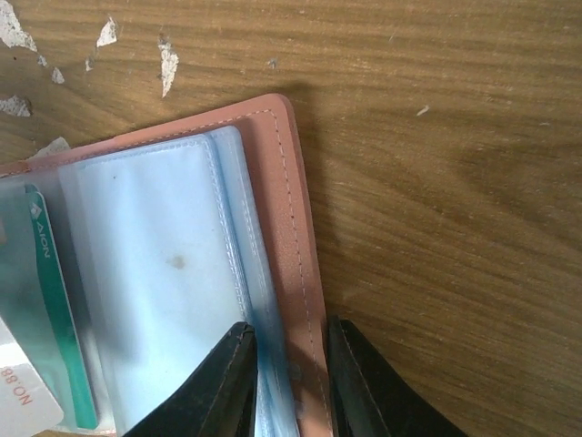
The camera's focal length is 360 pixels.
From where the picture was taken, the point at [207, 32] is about 10 cm away.
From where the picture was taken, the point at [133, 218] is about 10 cm away.
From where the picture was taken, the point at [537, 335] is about 8 cm away.
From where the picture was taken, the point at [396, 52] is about 8 cm away.
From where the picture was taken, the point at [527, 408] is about 8 cm away.
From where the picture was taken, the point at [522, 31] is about 7 cm away.
